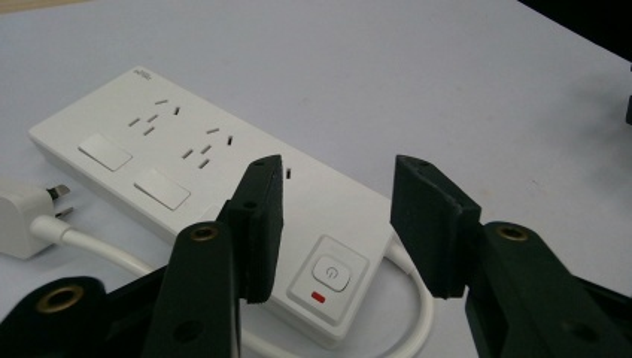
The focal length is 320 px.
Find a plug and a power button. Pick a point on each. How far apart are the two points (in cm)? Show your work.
Plug: at (26, 217), depth: about 15.3 cm
Power button: at (330, 273), depth: about 15.9 cm
Offset in the image plane: about 14.8 cm
Depth offset = 15.9 - 15.3 = 0.6 cm
Straight-line distance = sqrt(offset in the image plane^2 + depth offset^2) = sqrt(14.8^2 + 0.6^2) = 14.8 cm
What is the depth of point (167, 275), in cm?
6.2
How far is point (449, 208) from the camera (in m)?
0.08
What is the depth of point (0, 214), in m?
0.15
